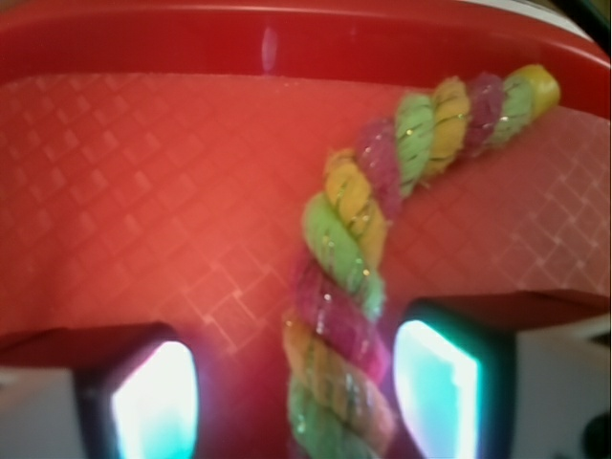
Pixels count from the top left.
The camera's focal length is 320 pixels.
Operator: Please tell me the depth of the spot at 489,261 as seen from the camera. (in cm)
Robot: 6.9
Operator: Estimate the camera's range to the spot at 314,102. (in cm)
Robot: 7.9
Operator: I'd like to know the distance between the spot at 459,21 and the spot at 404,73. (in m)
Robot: 0.017
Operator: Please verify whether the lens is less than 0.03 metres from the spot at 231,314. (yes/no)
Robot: No.
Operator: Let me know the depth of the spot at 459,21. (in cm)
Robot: 7.1
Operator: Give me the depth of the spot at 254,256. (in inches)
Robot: 2.7
